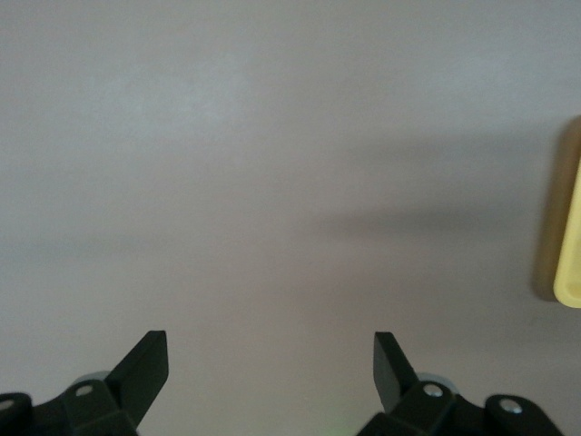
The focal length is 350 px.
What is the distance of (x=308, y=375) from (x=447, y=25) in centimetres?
51.4

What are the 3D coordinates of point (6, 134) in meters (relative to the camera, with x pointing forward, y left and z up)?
(0.476, 0.391, 0.119)

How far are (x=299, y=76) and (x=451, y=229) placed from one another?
28.4 cm

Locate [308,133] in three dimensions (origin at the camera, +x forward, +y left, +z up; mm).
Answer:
(454, -19, 113)

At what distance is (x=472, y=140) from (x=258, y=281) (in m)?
0.343

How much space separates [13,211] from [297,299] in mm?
430

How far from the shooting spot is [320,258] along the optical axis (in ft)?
1.625

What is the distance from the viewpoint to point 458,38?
0.416 metres

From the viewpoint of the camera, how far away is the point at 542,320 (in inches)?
19.66

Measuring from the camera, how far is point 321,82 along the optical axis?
0.437 meters

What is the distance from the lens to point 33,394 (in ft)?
1.921

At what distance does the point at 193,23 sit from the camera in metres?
0.427

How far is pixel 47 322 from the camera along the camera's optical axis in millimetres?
549

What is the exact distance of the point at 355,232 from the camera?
48.3 cm

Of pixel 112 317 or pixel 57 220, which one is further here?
pixel 112 317

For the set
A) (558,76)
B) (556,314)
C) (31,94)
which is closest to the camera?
(558,76)

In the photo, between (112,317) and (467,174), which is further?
(112,317)

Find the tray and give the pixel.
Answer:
(569,255)
